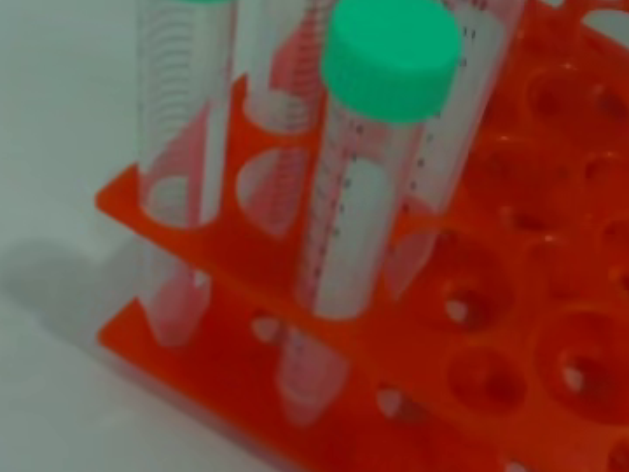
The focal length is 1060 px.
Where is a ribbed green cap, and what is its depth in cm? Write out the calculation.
Pixel: (392, 46)
Endpoints: (328, 34), (454, 71)
Apparent size = √((454 - 328)² + (71 - 34)²) = 131 px
Actual size ≈ 1.7 cm
Depth = focal length · actual size / apparent size = 1060 · 1.7 / 131 = 13.8 cm
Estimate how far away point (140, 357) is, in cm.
22.7
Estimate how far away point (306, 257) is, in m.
0.188
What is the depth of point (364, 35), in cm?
14.3
